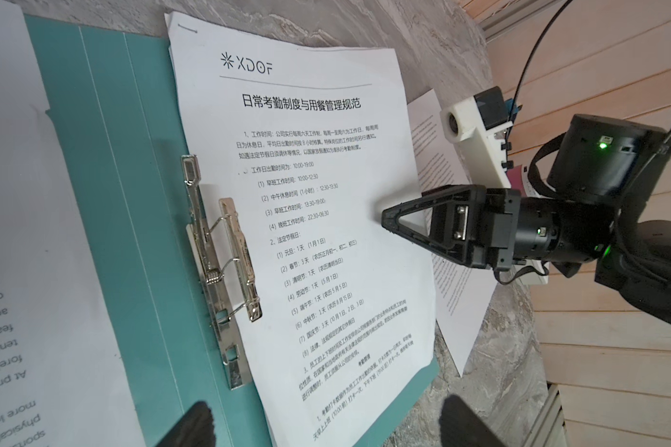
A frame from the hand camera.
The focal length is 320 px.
### From the TCP, which is closer: the paper at (295,125) or the silver clip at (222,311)? Answer in a sentence.
The silver clip is closer.

### Still short of the teal folder after the jaws advance 7 cm straight ahead? Reply YES or NO.
YES

### What vertical jog, in the gripper's own frame, puts the fingertips in line with the teal folder (cm)? Answer in a sentence.
You need 8.2 cm up.

